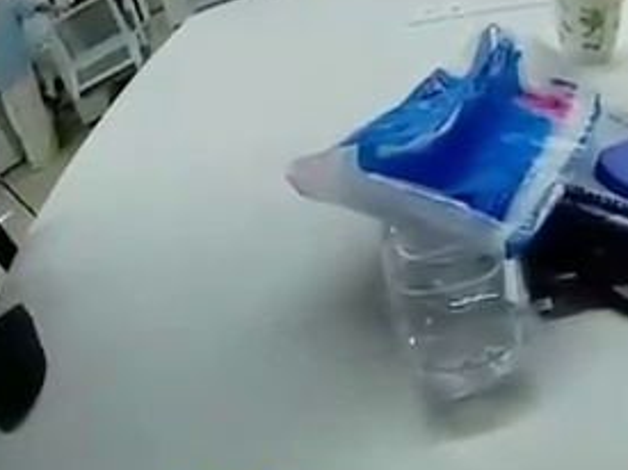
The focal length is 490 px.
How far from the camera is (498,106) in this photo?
207 millimetres

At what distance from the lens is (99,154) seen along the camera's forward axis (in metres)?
0.550

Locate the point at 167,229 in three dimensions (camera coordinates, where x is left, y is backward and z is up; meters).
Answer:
(0.111, -0.353, 0.006)

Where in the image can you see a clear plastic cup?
(453, 309)

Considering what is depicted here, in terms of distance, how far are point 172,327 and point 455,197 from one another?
183mm

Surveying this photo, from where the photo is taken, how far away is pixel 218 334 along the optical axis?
255 mm

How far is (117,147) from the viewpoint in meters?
0.537

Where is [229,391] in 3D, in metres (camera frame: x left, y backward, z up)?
(0.044, -0.224, -0.073)

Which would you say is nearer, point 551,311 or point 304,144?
point 551,311

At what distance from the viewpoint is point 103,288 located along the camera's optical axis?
1.080 ft

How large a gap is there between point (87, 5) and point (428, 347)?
3017 mm

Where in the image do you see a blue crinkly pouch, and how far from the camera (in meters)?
[464,151], 0.182 meters

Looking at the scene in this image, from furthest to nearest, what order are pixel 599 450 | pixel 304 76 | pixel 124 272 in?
pixel 304 76
pixel 124 272
pixel 599 450

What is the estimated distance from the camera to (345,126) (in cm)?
37.9

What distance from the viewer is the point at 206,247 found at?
1.040 feet

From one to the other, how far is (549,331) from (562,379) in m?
0.025

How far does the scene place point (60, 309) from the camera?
33.4 centimetres

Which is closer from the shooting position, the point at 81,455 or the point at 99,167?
the point at 81,455

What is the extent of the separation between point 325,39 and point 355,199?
473 mm
